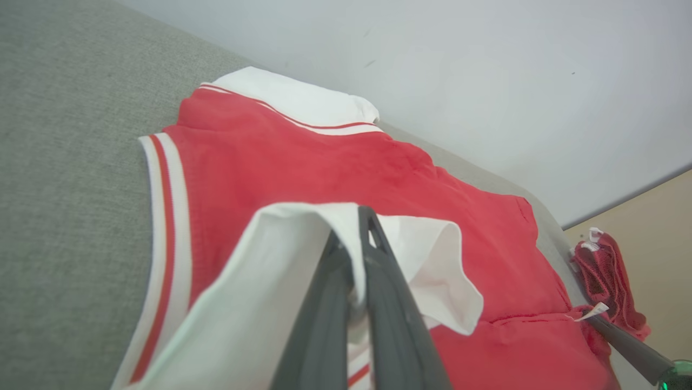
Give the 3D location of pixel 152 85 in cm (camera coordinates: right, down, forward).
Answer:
(-12.4, -7.7, 16.1)

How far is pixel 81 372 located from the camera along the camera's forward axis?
0.264 ft

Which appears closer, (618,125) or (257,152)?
(257,152)

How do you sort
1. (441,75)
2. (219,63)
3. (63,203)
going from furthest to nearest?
(441,75)
(219,63)
(63,203)

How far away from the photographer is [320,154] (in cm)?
20.9

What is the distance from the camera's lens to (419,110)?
533 millimetres

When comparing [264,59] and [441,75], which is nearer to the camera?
[264,59]

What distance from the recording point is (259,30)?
36.8 centimetres

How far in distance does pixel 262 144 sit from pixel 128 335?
0.408ft

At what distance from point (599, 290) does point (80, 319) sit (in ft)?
1.831

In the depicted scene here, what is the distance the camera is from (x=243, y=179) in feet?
0.511

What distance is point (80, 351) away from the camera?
83mm

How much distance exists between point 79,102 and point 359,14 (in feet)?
1.216

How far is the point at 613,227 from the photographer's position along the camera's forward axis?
1057 millimetres

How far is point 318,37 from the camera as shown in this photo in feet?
1.278

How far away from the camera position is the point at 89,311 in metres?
0.089

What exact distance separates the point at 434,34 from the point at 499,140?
13.72 inches

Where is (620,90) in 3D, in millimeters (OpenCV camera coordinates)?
(629, -270, 568)

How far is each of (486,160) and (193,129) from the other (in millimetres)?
722

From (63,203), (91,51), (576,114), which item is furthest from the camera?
(576,114)

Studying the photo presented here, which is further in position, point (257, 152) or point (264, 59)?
point (264, 59)

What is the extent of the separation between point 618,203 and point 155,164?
1634 mm

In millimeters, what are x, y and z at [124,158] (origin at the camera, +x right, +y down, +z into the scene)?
(-110, -24, 125)
